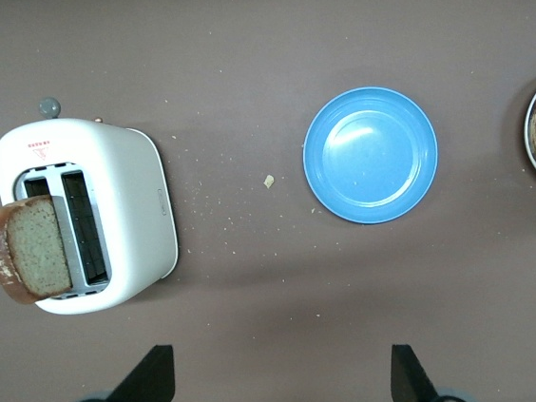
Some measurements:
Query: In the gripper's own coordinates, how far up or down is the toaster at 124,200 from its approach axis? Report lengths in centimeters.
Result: up by 5.4
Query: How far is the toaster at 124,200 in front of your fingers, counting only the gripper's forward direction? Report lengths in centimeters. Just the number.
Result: 26.3
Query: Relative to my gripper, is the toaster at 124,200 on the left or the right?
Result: left
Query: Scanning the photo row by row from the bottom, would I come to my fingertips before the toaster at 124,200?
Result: yes
